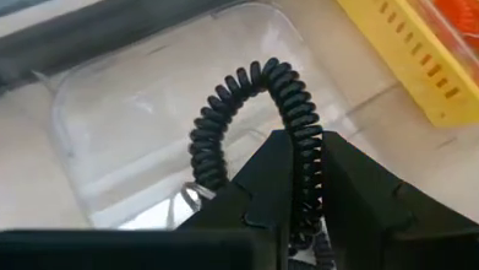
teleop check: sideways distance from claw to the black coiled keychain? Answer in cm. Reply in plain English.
Roughly 0.9 cm to the left for the black coiled keychain.

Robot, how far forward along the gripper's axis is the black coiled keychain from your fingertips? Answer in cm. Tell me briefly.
Roughly 1.1 cm ahead of the tips.

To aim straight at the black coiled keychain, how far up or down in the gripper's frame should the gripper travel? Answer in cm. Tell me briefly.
1.8 cm up in the tool frame.

